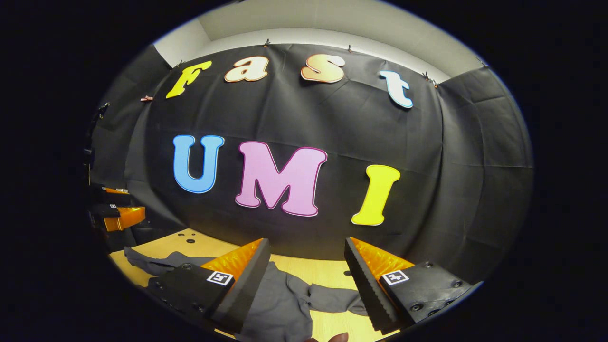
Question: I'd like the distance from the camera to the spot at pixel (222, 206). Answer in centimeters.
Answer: Roughly 64 cm

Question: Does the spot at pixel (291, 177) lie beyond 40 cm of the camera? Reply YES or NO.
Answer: YES

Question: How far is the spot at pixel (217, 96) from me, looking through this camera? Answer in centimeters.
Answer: Roughly 58 cm

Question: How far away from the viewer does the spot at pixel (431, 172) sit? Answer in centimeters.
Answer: Roughly 62 cm

